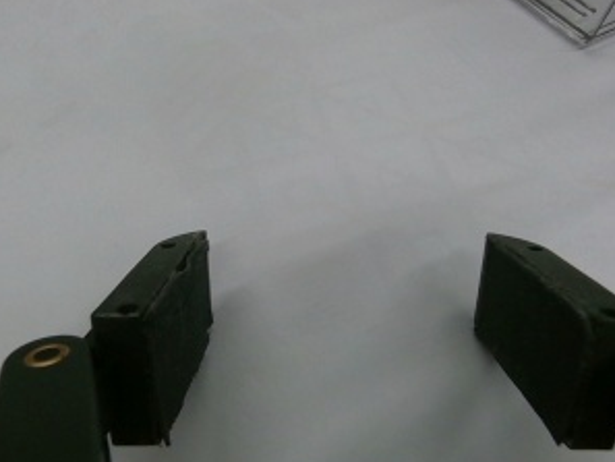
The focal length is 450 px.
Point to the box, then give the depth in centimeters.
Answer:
[607,11], 15.5 centimeters

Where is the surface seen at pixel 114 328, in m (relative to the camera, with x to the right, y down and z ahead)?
(-0.028, 0.014, 0.065)

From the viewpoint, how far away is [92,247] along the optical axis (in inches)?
4.78

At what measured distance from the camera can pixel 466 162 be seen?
137 millimetres

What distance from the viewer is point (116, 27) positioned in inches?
6.69

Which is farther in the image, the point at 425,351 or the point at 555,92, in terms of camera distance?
the point at 555,92

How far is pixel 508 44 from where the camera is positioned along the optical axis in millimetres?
165

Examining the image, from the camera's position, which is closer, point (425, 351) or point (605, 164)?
point (425, 351)

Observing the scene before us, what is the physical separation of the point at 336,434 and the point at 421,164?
8.0cm

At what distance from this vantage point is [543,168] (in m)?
0.136

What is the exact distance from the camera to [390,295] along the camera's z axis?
0.115 m

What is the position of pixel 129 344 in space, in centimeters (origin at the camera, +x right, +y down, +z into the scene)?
(-2.6, 1.7, 6.5)

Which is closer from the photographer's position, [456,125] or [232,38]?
[456,125]

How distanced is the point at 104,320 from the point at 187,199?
6.9 cm

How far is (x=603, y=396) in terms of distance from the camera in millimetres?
62

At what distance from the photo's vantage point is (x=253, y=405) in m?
0.101

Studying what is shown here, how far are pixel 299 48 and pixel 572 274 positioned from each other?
125mm

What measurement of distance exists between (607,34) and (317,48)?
0.350 ft
